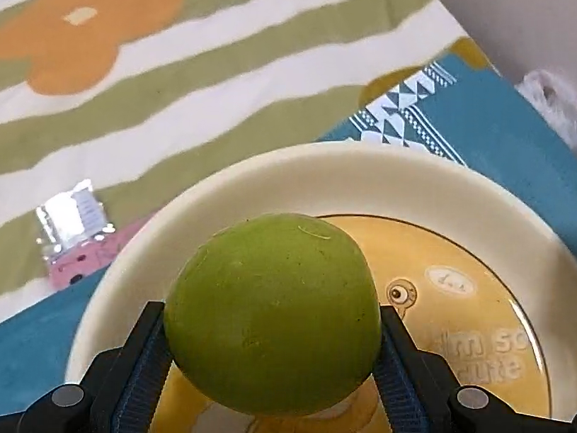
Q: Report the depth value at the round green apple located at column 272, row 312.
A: 8.9 centimetres
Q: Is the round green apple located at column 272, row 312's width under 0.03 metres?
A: nope
